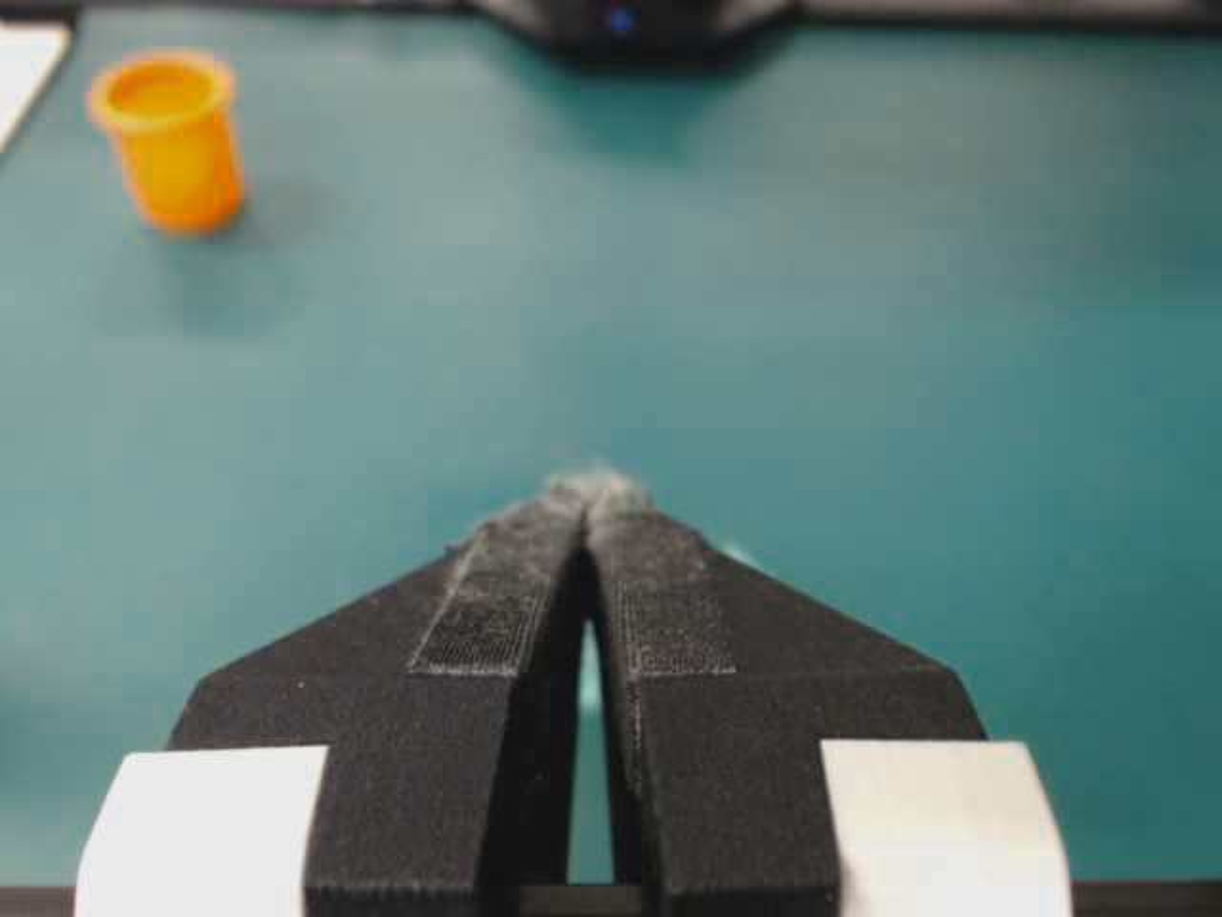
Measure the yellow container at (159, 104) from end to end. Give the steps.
Physical size ≈ 8.0 cm
Edges: (158, 52), (175, 232)
Apparent size = √((175 − 158)² + (232 − 52)²) = 181 px
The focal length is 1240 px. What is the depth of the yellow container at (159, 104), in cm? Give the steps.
Distance = focal length × physical size ÷ apparent size = 1240 × 8.0 ÷ 181 = 54.8 cm
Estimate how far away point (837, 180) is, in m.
0.605
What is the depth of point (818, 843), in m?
0.078
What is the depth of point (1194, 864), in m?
0.370
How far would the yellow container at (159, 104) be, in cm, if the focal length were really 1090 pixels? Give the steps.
Distance = focal length × physical size ÷ apparent size = 1090 × 8.0 ÷ 181 = 48.2 cm
